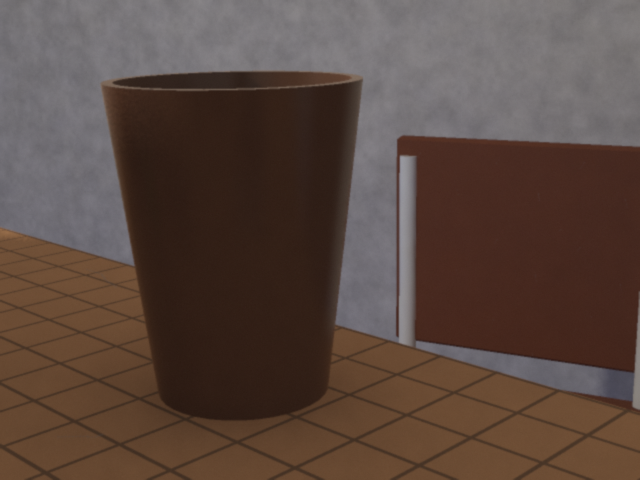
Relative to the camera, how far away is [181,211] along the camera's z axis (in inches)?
9.40

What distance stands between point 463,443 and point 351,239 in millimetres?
2199

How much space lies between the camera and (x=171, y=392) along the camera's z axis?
10.33 inches

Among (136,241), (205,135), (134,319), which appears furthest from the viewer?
(134,319)

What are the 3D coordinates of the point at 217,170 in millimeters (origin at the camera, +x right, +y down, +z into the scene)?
(-24, -17, 233)

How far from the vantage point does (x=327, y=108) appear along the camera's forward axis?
0.239 metres

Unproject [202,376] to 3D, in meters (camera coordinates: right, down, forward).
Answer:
(-0.030, 0.035, 0.254)

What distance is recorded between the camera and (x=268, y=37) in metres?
2.423

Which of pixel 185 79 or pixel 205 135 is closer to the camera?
pixel 205 135

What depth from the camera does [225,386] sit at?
0.253 m

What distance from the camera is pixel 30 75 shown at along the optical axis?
110.10 inches

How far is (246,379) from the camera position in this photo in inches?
9.95

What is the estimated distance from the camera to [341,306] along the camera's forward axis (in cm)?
249.4

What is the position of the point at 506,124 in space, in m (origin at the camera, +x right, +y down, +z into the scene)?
(0.419, -0.259, 2.198)

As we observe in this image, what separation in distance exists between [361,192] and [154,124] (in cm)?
217.2

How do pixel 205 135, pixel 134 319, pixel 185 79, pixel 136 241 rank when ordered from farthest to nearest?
pixel 134 319, pixel 185 79, pixel 136 241, pixel 205 135

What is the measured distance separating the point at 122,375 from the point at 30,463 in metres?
0.058

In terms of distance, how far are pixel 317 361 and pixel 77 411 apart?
66mm

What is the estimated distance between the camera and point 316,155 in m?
0.240

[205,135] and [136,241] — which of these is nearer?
[205,135]

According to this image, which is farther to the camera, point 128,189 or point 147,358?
point 147,358

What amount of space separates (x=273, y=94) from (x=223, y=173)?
2.2 centimetres

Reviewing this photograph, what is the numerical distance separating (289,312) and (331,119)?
50mm
